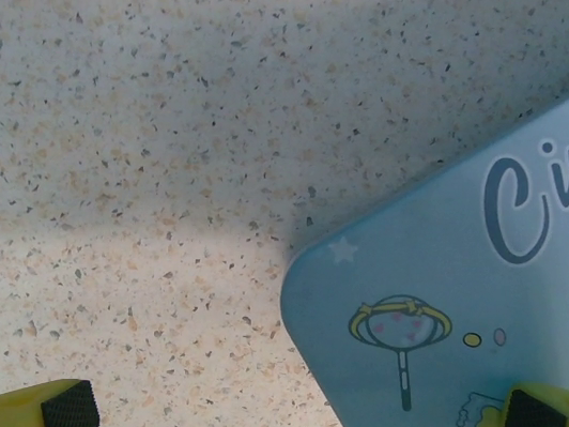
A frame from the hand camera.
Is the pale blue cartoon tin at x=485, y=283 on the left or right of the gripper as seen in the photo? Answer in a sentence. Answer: From the hand's current position, the pale blue cartoon tin at x=485, y=283 is to the right.
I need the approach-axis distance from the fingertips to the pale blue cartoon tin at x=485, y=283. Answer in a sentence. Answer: The remaining forward travel before the fingers are even with the pale blue cartoon tin at x=485, y=283 is 2.5 centimeters.
